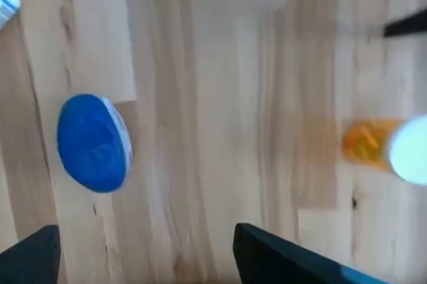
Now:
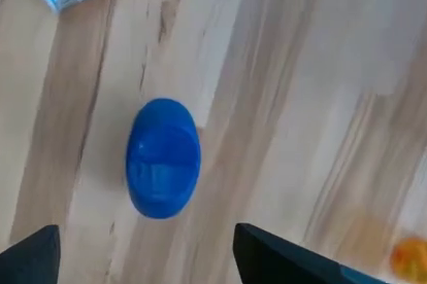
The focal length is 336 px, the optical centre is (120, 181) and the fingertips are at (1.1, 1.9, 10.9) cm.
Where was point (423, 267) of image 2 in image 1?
[370, 146]
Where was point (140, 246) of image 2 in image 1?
[123, 215]
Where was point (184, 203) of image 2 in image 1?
[120, 170]
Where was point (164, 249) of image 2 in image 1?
[144, 211]
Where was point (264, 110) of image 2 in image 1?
[180, 64]
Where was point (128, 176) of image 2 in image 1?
[67, 169]
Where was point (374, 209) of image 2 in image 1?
[310, 109]
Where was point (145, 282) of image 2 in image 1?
[140, 244]
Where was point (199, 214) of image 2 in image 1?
[161, 171]
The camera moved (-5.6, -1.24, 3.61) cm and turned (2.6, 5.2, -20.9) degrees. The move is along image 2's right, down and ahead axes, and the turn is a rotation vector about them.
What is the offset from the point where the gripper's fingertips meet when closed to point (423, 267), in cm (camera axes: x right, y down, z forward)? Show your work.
In image 1: (370, 146)
Lens distortion: small
Corrected for the turn = (370, 146) rotated by (-2.6, -5.2, 20.9) degrees = (320, 243)
Shift in x = 320 - 423 = -103 px
Pixels from centre = 320 - 120 = 200 px
Depth = (focal length * move right - pixels from centre * move ahead) / shift = (336 * (-5.6) - 200 * 3.61) / (-103) = (-1881.6 - 722) / (-103) = -2603.6 / (-103) = 25.3 cm
Right of the camera ≈ 23.1 cm
Down from the camera ≈ 6.5 cm
Offset = (right, down, depth) - fingertips = (23.1, 6.5, 25.3) - (1.1, 1.9, 10.9) = (22.0, 4.6, 14.4) cm
Is that point where the fingertips would close? no
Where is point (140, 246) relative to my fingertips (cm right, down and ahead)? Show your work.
In image 1: (123, 215)
Lens distortion: small
Corrected for the turn = (123, 215) rotated by (-2.6, -5.2, 20.9) degrees = (78, 224)
Shift in x = 78 - 140 = -62 px
Pixels from centre = 78 - 120 = -42 px
Depth = (focal length * move right - pixels from centre * move ahead) / shift = (336 * (-5.6) - (-42) * 3.61) / (-62) = (-1881.6 - (-151.62)) / (-62) = -1729.98 / (-62) = 27.9 cm
Right of the camera = (x - centre x) * depth / focal length = (140 - 120) * 27.9 / 336 = 1.7 cm
Down from the camera = (y - centre y) * depth / focal length = (246 - 181) * 27.9 / 336 = 5.4 cm
Offset = (right, down, depth) - fingertips = (1.7, 5.4, 27.9) - (1.1, 1.9, 10.9) = (0.6, 3.5, 17.0) cm
Is that point where the fingertips would close? no
